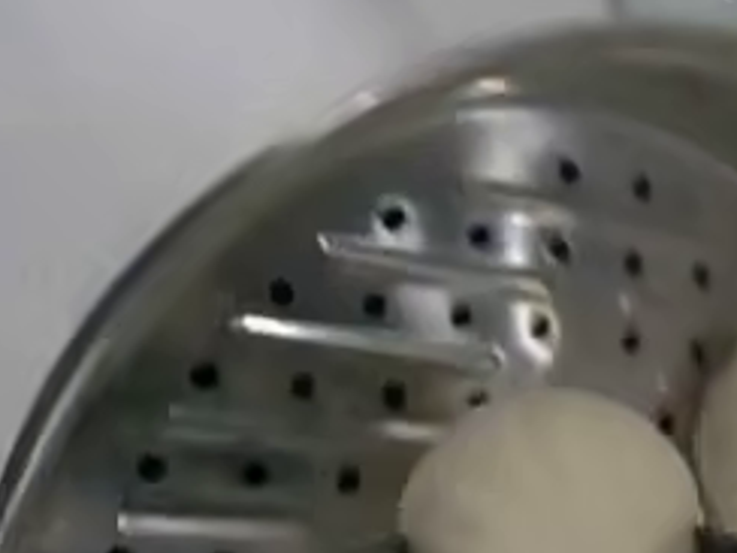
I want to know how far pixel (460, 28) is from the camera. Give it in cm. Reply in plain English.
Along the camera's viewing axis, pixel (460, 28) is 43.9 cm out.

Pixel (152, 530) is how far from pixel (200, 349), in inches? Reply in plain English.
The 3D distance between pixel (200, 349) and pixel (152, 530) comes to 1.8 in.

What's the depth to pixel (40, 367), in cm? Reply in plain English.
Pixel (40, 367) has a depth from the camera of 38.9 cm.

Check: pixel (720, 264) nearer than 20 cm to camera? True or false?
False

